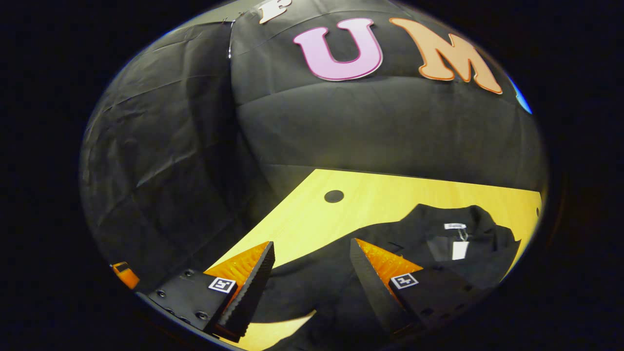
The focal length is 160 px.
camera to the yellow wooden table at (390, 195) distance pls
Close to 14.6 inches.
What distance separates the spot at (335, 105) from the camera?
Maybe 17.8 inches.
Distance from camera to the spot at (430, 165): does it exceed 6.5 inches? Answer yes or no.
yes
What distance is there between the yellow wooden table at (390, 195) and the spot at (430, 165)?
That's roughly 8.6 inches.
Quick check: how far is the spot at (231, 263) from the spot at (429, 191)?
~17.7 inches
